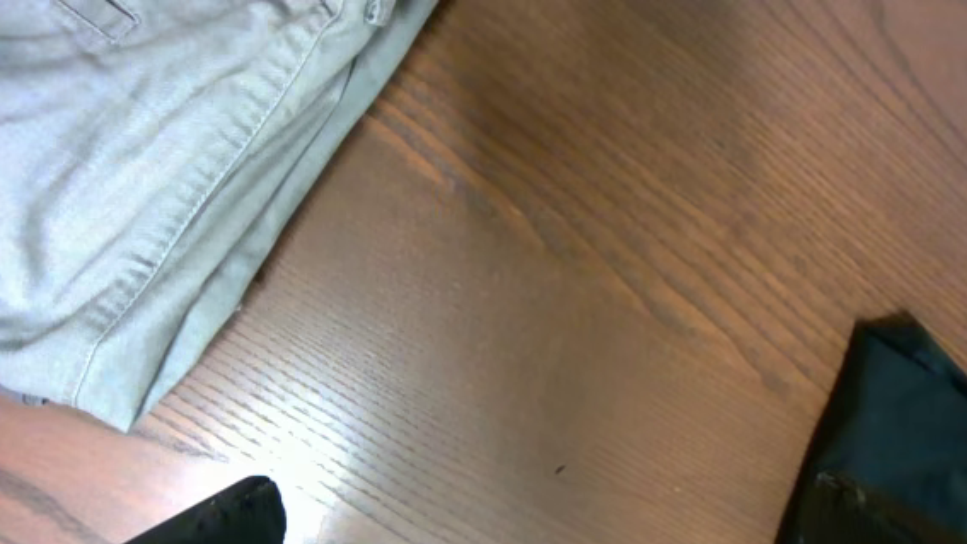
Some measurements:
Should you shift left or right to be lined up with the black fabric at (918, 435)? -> Right
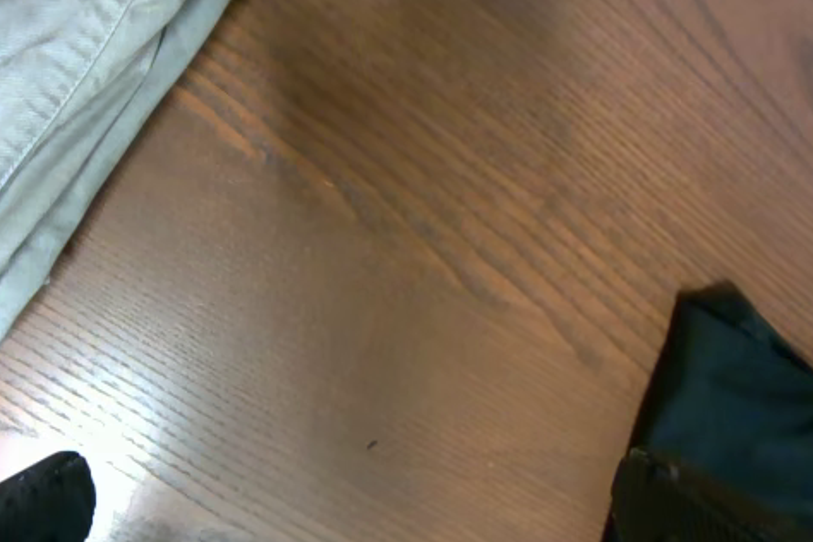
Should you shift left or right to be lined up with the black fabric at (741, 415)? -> Right
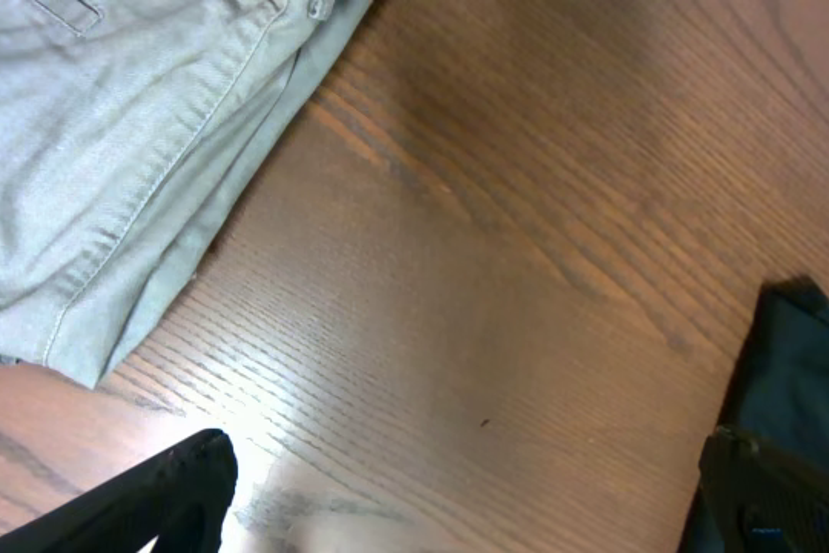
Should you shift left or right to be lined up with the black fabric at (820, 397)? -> Right
